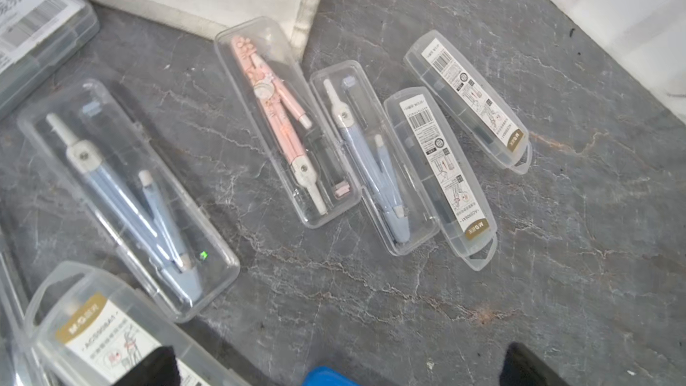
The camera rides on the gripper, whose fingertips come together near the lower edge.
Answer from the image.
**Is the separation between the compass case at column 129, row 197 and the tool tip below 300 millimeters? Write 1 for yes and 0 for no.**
1

